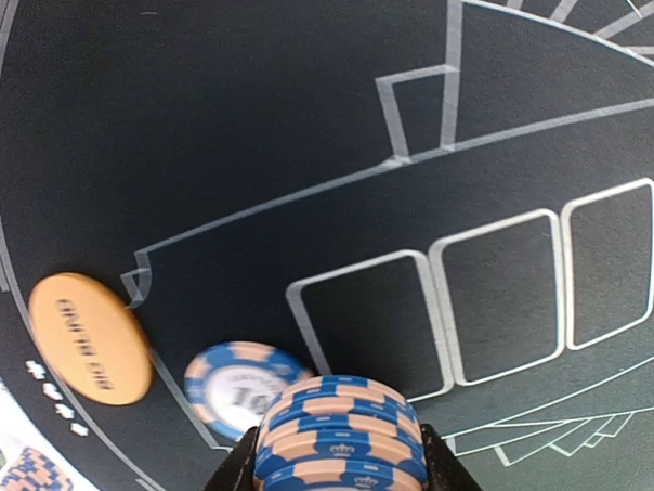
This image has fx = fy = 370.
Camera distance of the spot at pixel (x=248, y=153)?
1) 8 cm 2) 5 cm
1
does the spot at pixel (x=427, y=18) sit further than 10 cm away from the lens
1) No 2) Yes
1
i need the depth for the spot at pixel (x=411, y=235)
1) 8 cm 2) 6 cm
1
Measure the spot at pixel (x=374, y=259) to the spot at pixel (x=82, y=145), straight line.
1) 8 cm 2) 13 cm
1
